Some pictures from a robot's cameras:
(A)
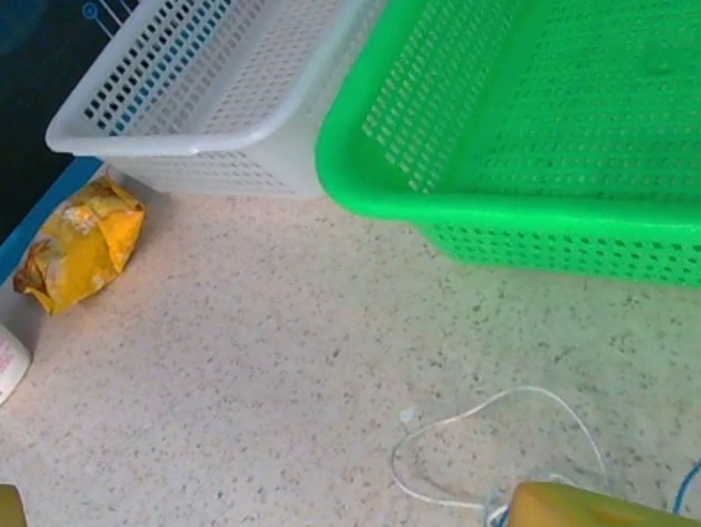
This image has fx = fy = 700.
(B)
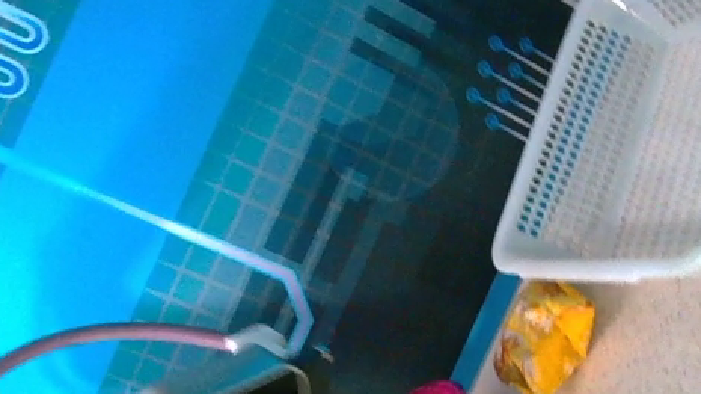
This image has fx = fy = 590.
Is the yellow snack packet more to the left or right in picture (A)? Left
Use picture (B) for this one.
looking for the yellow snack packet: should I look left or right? Right
